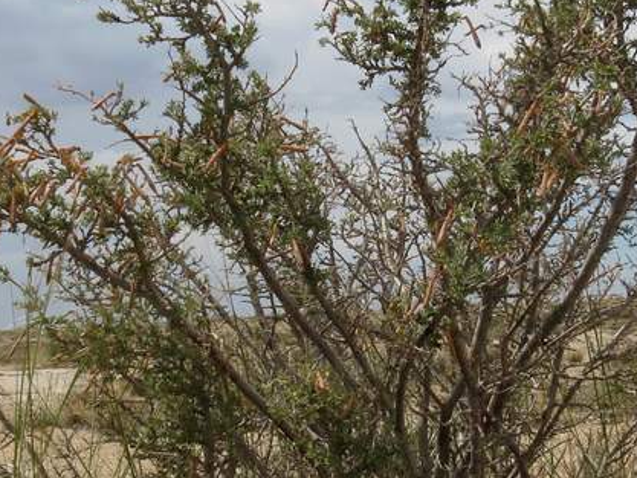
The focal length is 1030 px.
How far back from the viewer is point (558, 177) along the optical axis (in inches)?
83.7

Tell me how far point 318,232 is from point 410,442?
21.3 inches

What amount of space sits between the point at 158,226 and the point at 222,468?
22.5 inches

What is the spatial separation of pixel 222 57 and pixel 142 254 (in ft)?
1.43

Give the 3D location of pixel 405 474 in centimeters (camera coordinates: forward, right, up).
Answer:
(235, 20, -55)

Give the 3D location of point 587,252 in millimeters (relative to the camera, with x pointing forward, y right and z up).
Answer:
(2442, 648, -33)

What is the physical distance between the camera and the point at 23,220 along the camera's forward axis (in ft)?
6.71

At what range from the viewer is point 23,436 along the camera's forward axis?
2.77 m

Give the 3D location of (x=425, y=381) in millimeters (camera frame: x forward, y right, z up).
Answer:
(2327, 246, -325)

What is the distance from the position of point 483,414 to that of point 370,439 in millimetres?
272

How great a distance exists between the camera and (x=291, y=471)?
8.44ft

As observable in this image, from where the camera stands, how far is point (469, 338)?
235 cm

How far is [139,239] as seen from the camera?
2.17 m

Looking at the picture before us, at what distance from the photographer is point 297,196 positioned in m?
2.27

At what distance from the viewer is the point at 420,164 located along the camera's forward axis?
230 centimetres

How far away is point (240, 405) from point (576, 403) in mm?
815

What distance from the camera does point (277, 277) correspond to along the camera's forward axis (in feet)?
8.08

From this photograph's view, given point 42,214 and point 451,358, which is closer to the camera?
point 42,214

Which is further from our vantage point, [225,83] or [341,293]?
[341,293]

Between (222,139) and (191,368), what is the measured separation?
1.62 feet
